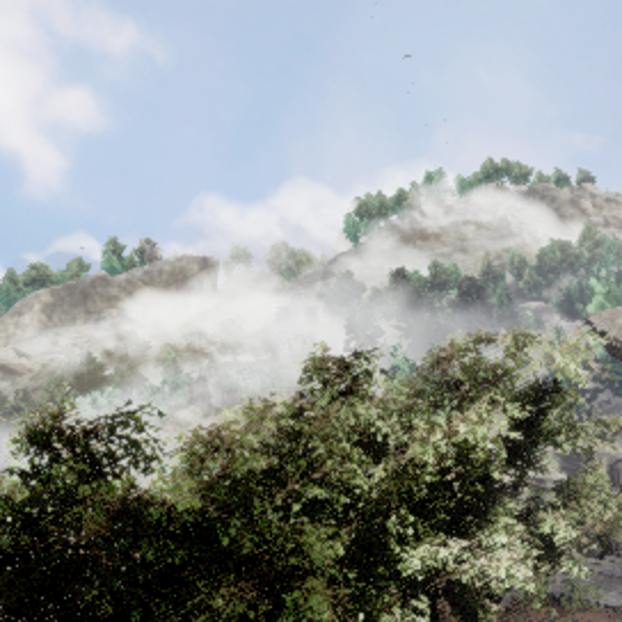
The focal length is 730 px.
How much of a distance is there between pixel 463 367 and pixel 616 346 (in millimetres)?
13707

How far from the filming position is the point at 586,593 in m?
24.1

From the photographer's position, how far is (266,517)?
384 inches

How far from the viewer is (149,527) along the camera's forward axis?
8.95m

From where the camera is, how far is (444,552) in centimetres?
1461

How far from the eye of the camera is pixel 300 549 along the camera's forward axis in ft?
30.4

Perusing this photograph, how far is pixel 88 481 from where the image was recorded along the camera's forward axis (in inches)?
429

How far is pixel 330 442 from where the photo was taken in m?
13.3

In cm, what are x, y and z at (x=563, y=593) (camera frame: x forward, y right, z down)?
(2468, 887, 974)

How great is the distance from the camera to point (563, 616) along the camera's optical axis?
78.6ft

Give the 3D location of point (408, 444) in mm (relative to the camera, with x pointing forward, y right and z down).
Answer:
(14710, 2068, 2670)

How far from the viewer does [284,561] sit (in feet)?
27.7

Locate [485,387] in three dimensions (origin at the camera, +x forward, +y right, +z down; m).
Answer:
(17.81, 4.46, 1.90)
